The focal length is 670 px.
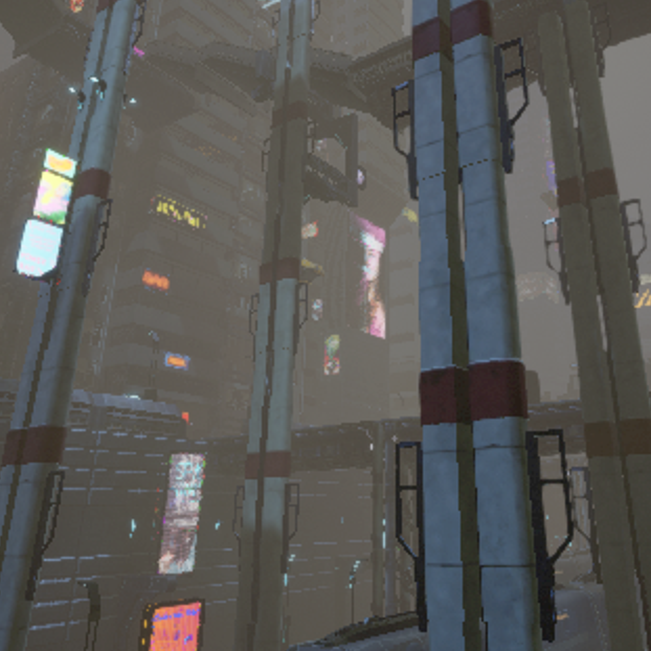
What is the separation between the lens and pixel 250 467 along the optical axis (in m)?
31.4

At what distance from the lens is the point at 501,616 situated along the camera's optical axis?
1210 centimetres

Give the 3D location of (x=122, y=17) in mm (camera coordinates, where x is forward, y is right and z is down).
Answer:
(26584, -8018, -12477)

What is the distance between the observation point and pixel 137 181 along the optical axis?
57167 mm

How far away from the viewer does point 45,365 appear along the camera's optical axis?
23.4 m

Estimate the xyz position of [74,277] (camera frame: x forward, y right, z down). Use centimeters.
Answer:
(2379, -826, -184)

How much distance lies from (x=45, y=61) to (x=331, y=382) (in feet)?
136

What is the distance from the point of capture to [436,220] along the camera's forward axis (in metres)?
14.8

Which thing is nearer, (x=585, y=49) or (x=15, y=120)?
(x=585, y=49)

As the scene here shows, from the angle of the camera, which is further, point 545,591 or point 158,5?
point 158,5

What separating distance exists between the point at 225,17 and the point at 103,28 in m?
42.4

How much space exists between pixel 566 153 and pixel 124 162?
42628mm

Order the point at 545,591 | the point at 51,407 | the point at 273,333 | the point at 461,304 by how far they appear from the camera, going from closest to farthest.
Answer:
the point at 545,591 → the point at 461,304 → the point at 51,407 → the point at 273,333

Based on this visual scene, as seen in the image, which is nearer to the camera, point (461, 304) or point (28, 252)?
point (461, 304)

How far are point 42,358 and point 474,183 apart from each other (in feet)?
53.5

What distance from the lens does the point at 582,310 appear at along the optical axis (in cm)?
2275

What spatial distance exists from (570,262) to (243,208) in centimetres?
4869

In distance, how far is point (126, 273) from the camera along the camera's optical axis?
54.7 meters

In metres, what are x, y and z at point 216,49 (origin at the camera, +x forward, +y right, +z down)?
(43.97, -7.13, -18.73)

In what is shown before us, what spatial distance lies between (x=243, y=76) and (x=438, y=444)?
35.6 metres

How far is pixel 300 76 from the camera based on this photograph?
3562 cm

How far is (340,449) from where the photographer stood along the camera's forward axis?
3766cm

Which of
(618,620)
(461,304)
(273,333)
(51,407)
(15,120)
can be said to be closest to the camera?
(461,304)
